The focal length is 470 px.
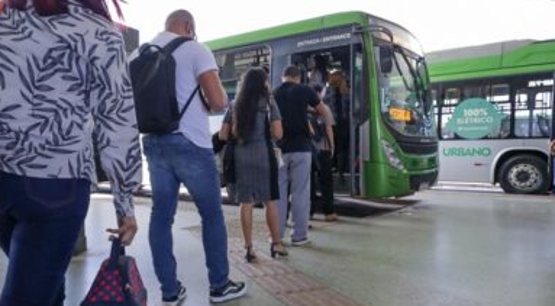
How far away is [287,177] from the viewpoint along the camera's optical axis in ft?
16.2

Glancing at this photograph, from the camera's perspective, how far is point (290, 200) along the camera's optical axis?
5.38 m

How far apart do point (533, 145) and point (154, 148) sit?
884 centimetres

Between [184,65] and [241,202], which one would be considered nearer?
[184,65]

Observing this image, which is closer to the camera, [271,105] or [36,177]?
[36,177]

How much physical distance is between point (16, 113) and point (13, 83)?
0.09 metres

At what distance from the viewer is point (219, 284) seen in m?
3.14

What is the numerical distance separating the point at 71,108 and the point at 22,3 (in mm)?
363

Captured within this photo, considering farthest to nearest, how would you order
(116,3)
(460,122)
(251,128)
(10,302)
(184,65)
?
(460,122), (251,128), (184,65), (116,3), (10,302)

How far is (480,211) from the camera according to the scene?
7393 millimetres

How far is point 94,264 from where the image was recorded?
4.02m

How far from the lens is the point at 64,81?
139 cm

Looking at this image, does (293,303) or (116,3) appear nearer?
(116,3)

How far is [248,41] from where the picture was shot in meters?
8.55

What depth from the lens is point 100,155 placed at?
1509 millimetres

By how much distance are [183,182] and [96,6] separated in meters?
1.61

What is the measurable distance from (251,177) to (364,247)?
1688 millimetres

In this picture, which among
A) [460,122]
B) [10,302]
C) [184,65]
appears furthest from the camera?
[460,122]

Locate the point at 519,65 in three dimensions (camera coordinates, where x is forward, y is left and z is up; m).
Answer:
(9.82, -4.93, 1.80)

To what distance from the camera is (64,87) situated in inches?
54.6

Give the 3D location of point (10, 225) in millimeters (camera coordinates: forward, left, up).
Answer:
(1386, 812, -219)

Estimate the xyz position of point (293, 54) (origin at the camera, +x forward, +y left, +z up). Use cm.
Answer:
(778, -25, 166)

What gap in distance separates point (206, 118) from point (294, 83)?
202cm
